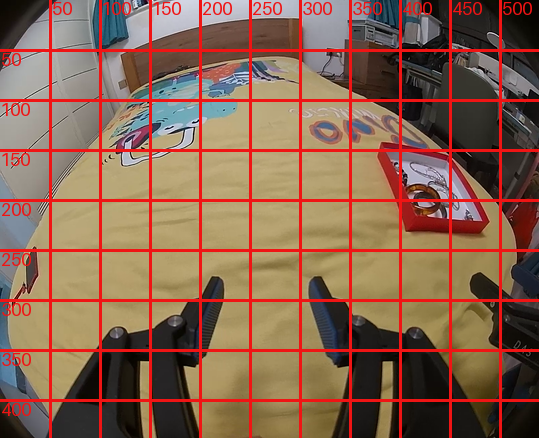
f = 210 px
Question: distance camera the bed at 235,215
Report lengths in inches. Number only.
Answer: 11.9

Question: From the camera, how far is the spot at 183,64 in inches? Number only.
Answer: 48.4

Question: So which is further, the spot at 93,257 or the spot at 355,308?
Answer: spot at 93,257

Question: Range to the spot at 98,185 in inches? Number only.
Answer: 16.4

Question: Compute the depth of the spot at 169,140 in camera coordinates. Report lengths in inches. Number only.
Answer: 19.2

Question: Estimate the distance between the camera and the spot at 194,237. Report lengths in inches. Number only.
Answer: 11.2

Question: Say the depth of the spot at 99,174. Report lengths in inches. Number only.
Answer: 18.0

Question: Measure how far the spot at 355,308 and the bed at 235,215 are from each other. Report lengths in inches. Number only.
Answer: 8.1

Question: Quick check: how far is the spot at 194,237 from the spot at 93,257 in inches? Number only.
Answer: 8.3

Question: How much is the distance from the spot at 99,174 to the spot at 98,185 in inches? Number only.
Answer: 3.1

